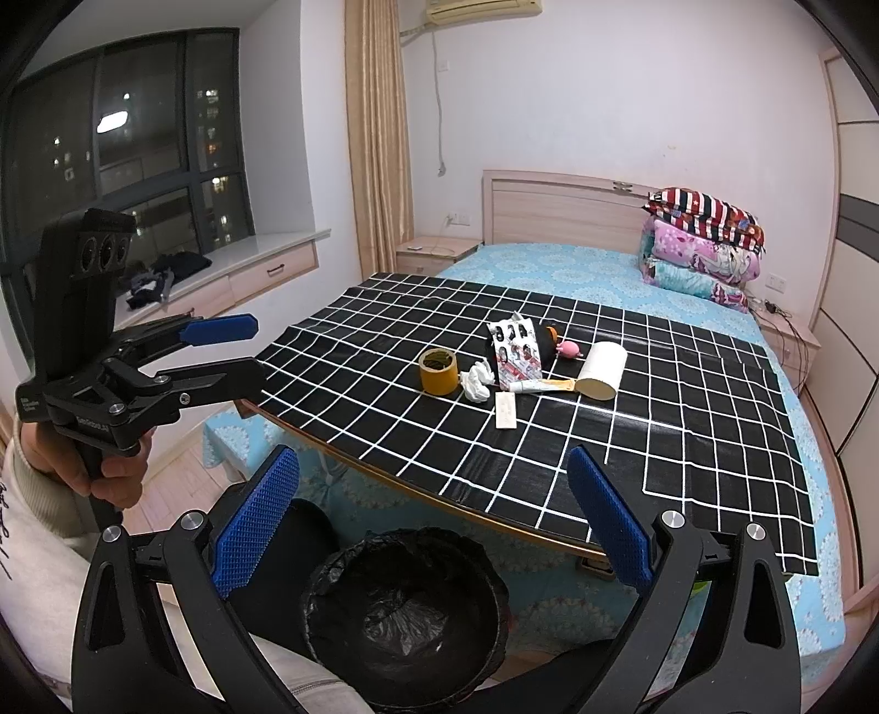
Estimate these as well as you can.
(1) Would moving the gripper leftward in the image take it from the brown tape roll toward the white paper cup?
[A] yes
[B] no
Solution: B
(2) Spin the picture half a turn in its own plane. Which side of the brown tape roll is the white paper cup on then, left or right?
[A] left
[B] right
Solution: A
